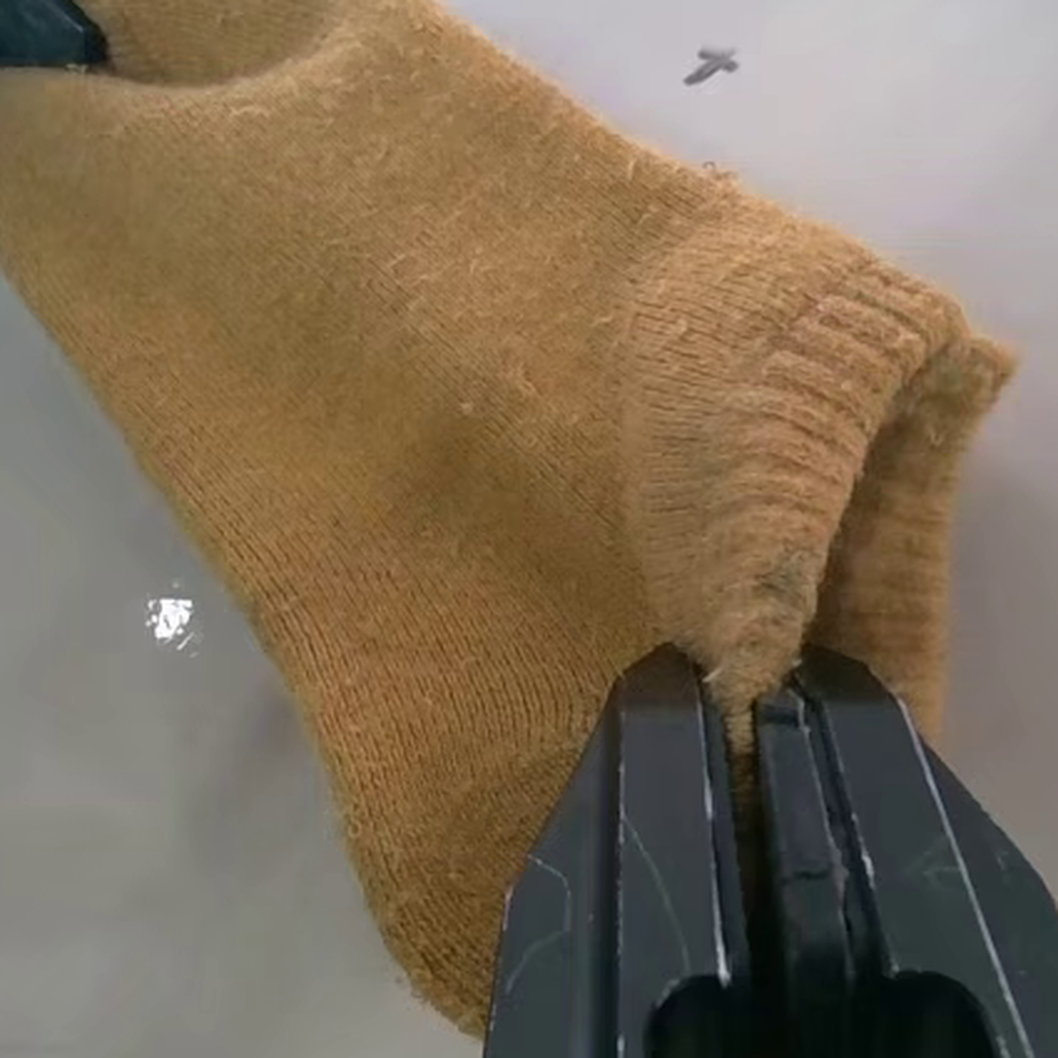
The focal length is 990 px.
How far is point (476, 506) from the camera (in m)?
0.11
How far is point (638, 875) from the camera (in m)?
0.06
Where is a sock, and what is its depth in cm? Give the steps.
Location: (501, 399)
Opposite edges: (202, 544), (781, 212)
Span in the image = sqrt((781 - 202)^2 + (544 - 212)^2) = 667 px
Actual span ≈ 7.7 cm
Distance from the camera = focal length * actual span / span in the image = 990 * 7.7 / 667 = 11.4 cm
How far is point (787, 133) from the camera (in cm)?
15.1
